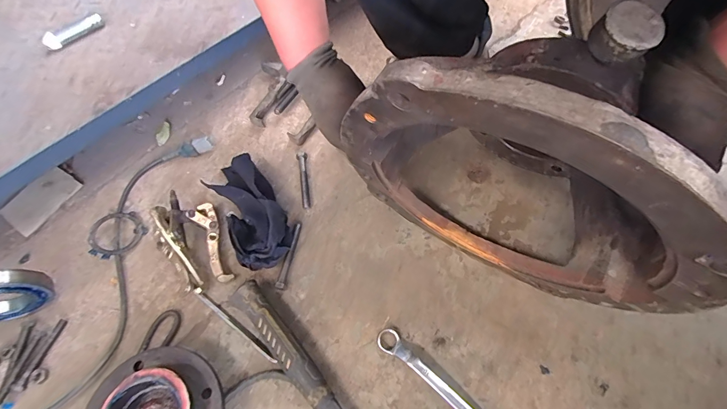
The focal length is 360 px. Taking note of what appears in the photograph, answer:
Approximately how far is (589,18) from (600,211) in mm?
349

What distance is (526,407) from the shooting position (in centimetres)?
41.5

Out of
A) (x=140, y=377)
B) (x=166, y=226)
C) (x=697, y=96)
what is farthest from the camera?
(x=166, y=226)

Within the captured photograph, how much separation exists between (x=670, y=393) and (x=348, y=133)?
46.9 cm

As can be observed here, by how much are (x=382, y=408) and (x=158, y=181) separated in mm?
473

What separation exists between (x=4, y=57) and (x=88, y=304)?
41.5 centimetres

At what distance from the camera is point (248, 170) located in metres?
0.528

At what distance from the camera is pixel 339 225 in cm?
53.0

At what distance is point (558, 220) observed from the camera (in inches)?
20.42

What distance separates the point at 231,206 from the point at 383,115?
0.353m

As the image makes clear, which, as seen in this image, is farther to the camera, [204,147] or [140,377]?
[204,147]

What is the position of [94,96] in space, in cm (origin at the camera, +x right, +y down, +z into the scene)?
(-38.8, -15.7, 51.8)

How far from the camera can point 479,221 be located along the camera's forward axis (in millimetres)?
521

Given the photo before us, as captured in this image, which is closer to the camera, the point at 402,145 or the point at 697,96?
the point at 697,96

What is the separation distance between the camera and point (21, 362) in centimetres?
44.9

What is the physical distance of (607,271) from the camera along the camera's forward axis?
0.363 m

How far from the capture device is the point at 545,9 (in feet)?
2.374

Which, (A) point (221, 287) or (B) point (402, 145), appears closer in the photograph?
(B) point (402, 145)

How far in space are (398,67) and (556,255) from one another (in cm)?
39.1

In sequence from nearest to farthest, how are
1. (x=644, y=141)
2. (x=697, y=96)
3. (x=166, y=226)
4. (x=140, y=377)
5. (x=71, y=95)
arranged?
1. (x=644, y=141)
2. (x=697, y=96)
3. (x=140, y=377)
4. (x=166, y=226)
5. (x=71, y=95)

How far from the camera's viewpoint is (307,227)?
1.742 ft

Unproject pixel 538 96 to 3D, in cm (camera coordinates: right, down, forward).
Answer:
(9.4, -5.8, 19.3)

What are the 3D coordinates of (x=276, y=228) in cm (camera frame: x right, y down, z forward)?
(-11.5, 3.2, 47.6)
